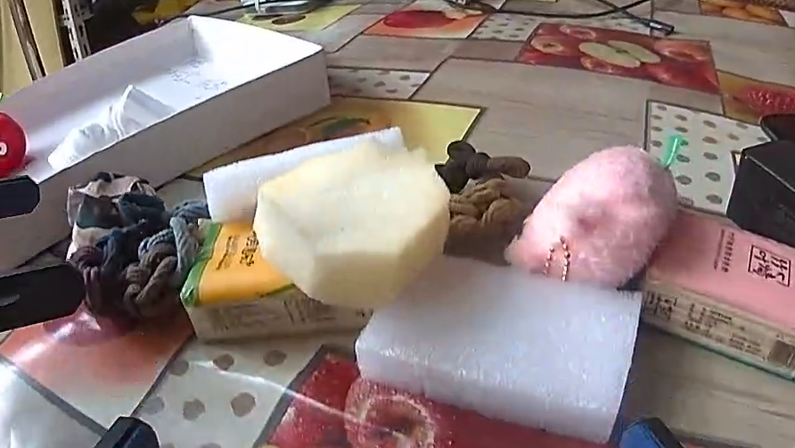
the white foam block @ [496, 343] maximum length: 8.5 centimetres
the pink plush toy @ [601, 222] z-depth: 16.9 centimetres
true distance the white foam block @ [496, 343] to the pink plush toy @ [601, 222]: 5.2 centimetres
